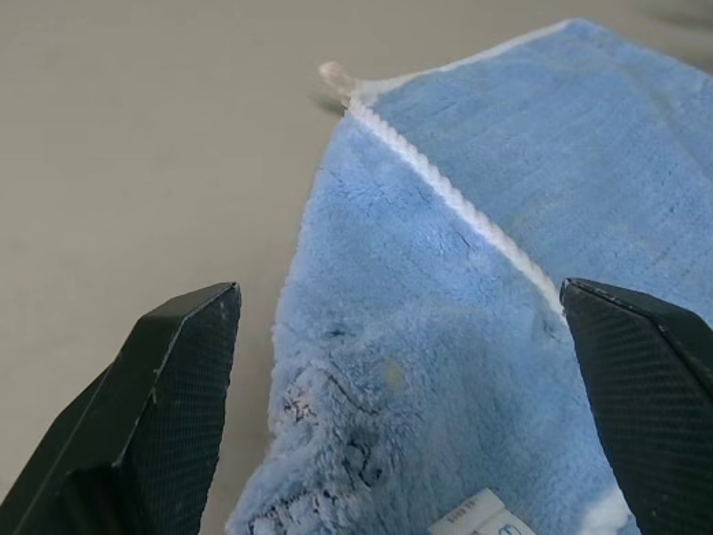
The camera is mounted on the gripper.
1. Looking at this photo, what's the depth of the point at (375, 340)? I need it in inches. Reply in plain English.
The point at (375, 340) lies at roughly 5.9in from the camera.
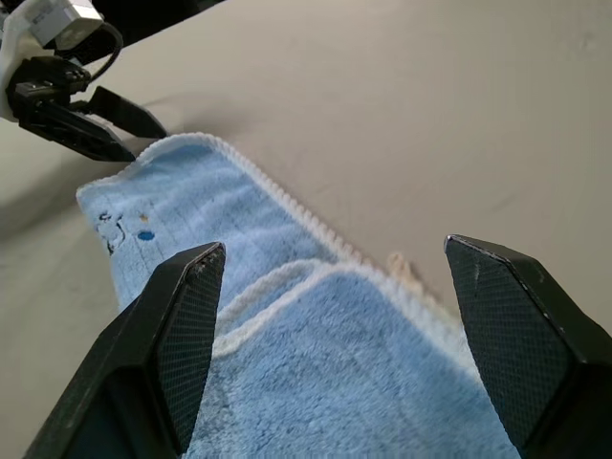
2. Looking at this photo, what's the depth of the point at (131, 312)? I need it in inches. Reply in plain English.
The point at (131, 312) lies at roughly 2.6in from the camera.
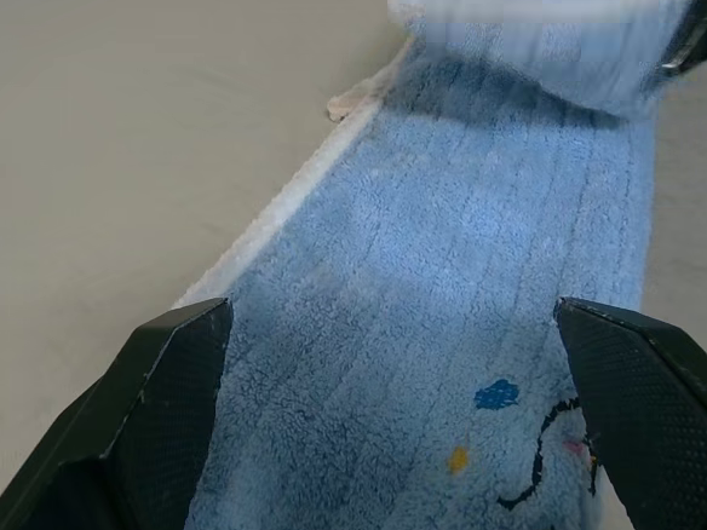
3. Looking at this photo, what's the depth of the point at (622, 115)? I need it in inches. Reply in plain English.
The point at (622, 115) lies at roughly 6.2in from the camera.
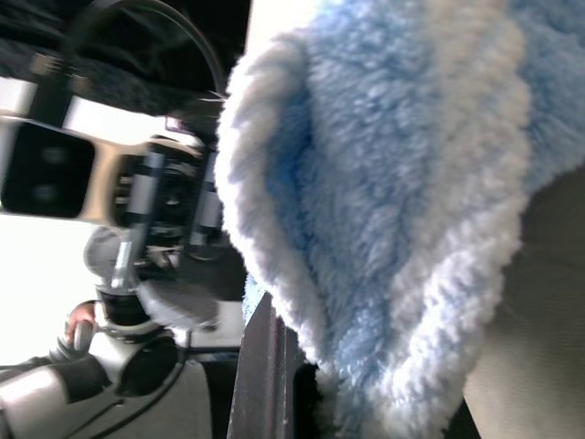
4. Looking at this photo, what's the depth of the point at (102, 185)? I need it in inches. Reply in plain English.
The point at (102, 185) lies at roughly 6.6in from the camera.
